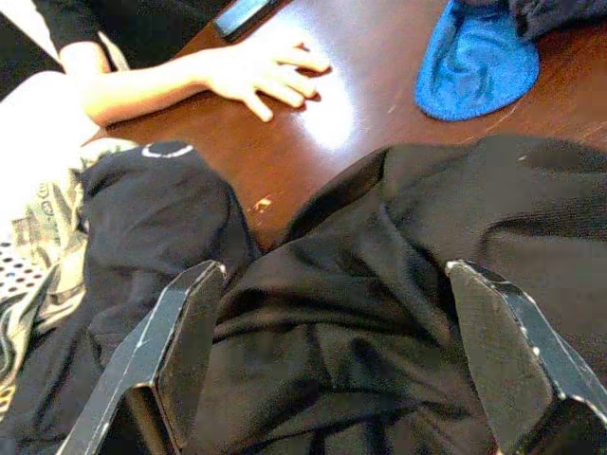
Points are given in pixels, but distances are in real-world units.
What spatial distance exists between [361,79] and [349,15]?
5.22 inches

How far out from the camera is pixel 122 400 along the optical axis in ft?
0.203

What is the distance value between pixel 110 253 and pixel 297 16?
44.4 centimetres

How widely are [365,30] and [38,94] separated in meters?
0.606

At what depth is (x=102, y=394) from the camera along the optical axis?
6.3 cm

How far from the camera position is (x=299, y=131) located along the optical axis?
1.315ft

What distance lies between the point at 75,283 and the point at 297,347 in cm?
29.8

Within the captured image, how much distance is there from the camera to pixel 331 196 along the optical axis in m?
0.282

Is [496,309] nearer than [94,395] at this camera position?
No

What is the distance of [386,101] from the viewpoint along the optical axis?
1.169ft

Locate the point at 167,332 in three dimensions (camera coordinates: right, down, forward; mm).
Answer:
(-27, 21, 74)

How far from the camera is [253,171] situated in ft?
1.333

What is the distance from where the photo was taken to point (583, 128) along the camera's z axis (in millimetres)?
247

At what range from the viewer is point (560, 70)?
277 millimetres

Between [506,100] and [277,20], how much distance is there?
0.397m

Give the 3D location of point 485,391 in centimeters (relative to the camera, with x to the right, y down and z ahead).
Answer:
(4.1, 3.8, 8.8)

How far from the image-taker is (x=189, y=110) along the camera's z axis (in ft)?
1.805

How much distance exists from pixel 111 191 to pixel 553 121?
306mm

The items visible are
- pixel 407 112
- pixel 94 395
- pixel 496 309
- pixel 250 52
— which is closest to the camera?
pixel 94 395

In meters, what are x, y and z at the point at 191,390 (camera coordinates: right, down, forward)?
(-0.024, 0.035, 0.081)

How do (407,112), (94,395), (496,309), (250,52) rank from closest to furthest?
(94,395), (496,309), (407,112), (250,52)

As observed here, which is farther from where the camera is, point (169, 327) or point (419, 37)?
point (419, 37)

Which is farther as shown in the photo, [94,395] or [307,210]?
[307,210]
